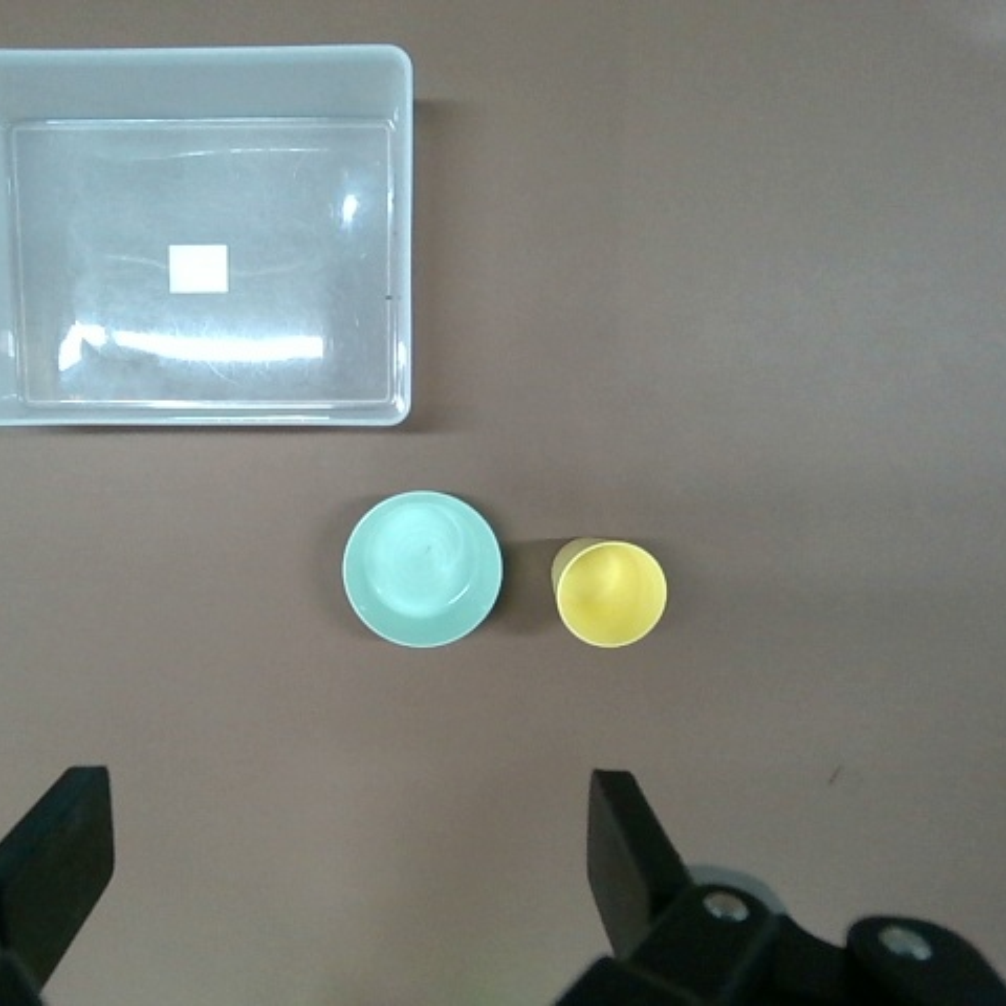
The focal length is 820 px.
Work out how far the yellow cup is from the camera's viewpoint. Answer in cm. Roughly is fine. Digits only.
62
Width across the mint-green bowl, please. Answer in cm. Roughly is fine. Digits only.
12
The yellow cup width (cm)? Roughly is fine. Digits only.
8
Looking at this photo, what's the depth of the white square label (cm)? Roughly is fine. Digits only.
62
